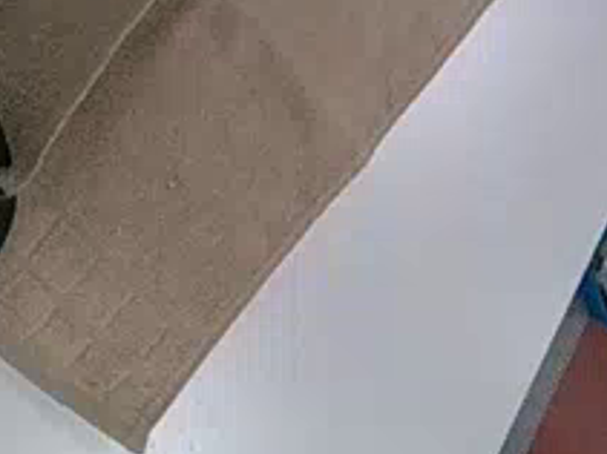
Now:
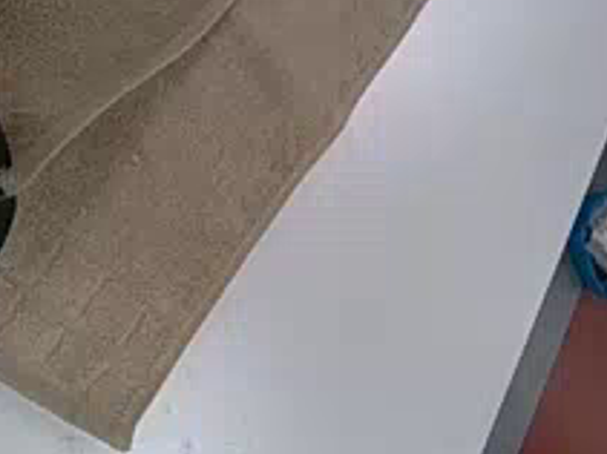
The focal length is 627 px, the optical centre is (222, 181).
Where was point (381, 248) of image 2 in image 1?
[397, 281]
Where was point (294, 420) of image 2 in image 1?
[305, 440]
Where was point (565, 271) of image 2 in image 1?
[573, 298]
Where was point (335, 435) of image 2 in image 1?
out of view
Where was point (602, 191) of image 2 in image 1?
out of view
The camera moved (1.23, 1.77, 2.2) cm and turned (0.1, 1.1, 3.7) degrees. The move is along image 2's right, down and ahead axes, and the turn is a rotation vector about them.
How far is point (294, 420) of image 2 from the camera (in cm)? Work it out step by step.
Same point in image 1: (305, 440)
Lens distortion: small
Corrected for the turn = (305, 440) rotated by (-0.1, -1.1, -3.7) degrees = (309, 435)
Shift in x = 309 - 294 = 15 px
Pixels from centre = 309 - 222 = 87 px
Depth = (focal length · move right - pixels from centre · move ahead) / shift = (627 · 1.23 - 87 · 2.2) / 15 = (771.21 - 191.4) / 15 = 579.81 / 15 = 38.7 cm
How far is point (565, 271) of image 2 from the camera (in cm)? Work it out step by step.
Same point in image 1: (573, 298)
Lens distortion: small
Corrected for the turn = (573, 298) rotated by (-0.1, -1.1, -3.7) degrees = (564, 276)
Shift in y = 276 - 271 = 5 px, too small to triangulate
Depth ≈ 201.7 cm
